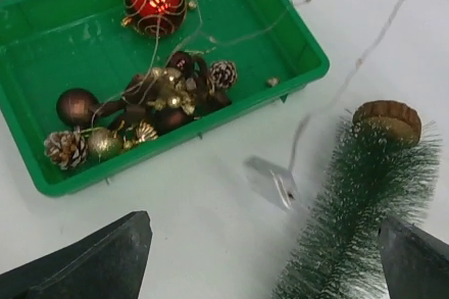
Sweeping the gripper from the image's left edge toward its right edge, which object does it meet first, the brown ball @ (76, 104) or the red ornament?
the brown ball
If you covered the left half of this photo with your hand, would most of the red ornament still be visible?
no
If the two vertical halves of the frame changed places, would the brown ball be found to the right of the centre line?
yes
